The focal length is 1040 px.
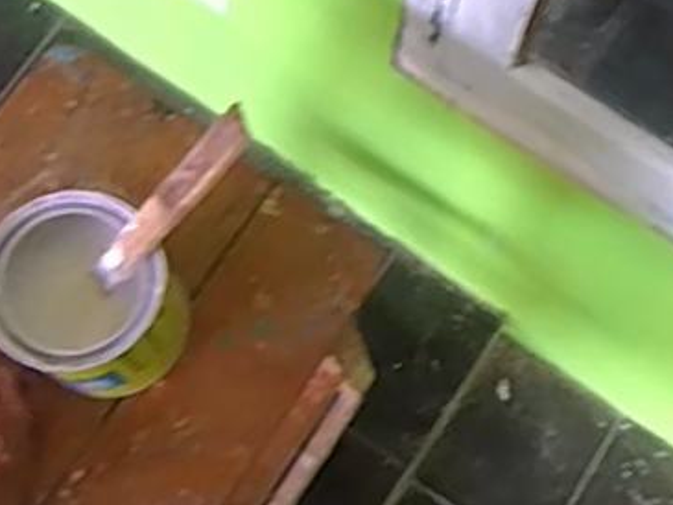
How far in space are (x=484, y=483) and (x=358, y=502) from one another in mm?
203

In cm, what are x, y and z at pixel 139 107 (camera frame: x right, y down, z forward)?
(-14.3, -10.5, 76.0)

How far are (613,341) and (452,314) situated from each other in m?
0.22

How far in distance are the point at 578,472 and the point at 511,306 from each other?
0.26 meters

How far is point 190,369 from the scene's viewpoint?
0.71 metres

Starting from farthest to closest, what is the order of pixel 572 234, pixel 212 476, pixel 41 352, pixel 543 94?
pixel 572 234 > pixel 543 94 > pixel 212 476 > pixel 41 352

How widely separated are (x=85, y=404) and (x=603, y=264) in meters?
0.87

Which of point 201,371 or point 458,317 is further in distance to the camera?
point 458,317

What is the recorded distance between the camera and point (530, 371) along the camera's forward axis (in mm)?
1490

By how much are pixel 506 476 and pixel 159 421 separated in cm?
87.7

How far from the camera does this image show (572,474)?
1.47 metres

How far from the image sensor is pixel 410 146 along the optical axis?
1.41 meters

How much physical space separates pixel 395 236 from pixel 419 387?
0.23 m

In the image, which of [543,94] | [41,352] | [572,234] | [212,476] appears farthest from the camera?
[572,234]

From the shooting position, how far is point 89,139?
75.5 centimetres

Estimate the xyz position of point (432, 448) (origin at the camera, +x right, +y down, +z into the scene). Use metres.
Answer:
(0.135, 0.277, 1.472)

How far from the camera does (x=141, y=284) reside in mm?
615

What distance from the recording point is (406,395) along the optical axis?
138.9cm

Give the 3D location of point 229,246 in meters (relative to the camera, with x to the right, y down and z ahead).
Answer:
(-0.076, -0.005, 0.741)

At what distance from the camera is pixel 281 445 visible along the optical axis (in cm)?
103.4

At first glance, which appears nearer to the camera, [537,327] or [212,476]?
[212,476]

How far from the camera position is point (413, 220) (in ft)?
4.80

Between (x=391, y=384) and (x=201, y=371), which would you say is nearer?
(x=201, y=371)
